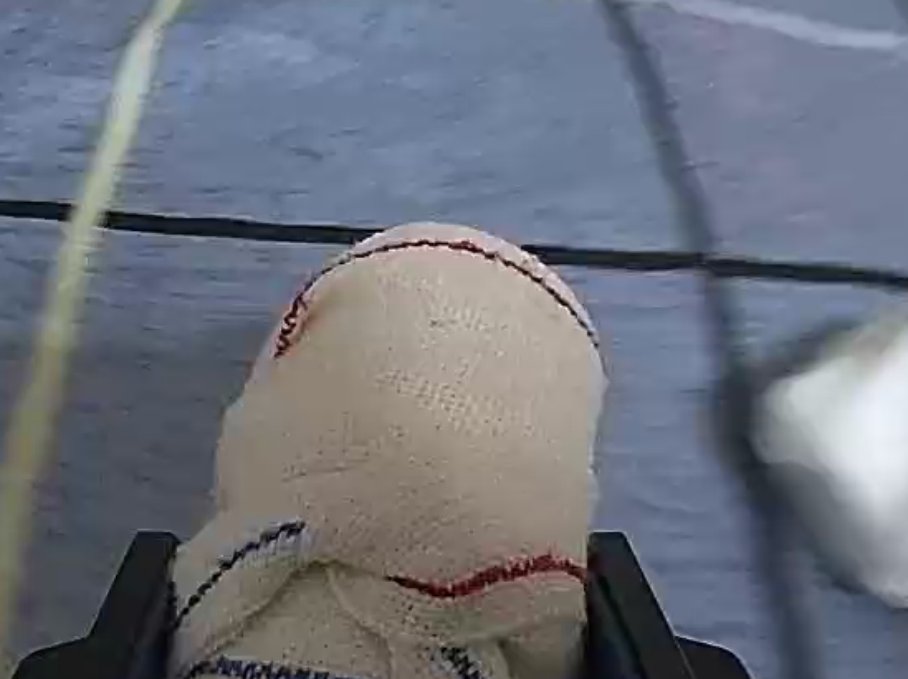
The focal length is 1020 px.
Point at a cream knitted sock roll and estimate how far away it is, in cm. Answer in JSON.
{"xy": [379, 592], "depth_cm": 9.3}
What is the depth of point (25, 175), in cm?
26.2
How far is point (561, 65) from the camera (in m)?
0.330
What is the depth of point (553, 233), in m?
0.269
